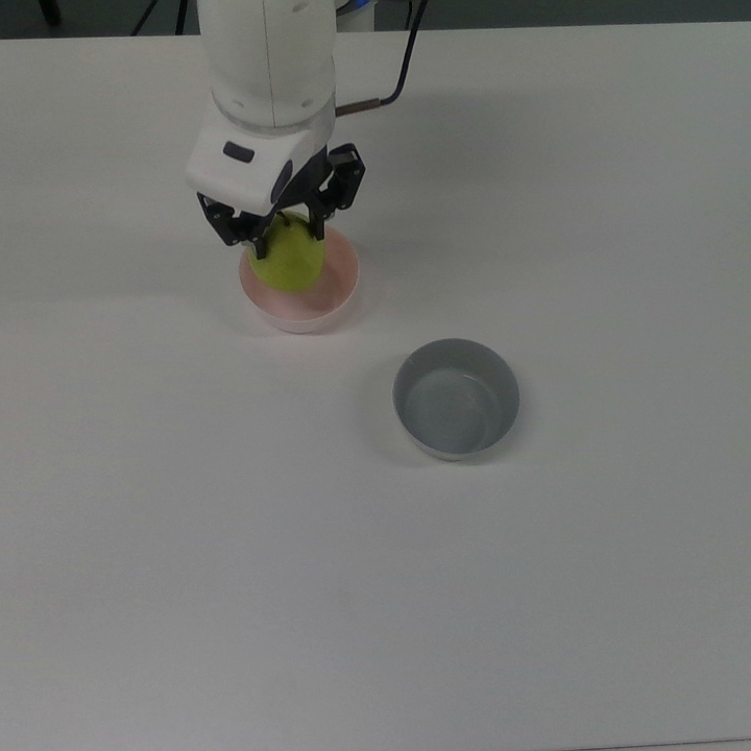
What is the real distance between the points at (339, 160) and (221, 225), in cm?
11.2
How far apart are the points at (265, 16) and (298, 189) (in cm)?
18.9
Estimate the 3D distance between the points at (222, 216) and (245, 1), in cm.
24.4
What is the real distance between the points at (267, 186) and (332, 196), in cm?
18.4
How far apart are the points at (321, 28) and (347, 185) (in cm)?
22.4
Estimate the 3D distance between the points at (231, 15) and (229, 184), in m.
0.12
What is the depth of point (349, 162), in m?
0.77
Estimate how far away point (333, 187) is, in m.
0.82
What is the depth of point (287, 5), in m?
0.54
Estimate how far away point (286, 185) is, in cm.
71.2
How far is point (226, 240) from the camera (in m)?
0.79
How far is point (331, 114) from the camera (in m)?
0.67
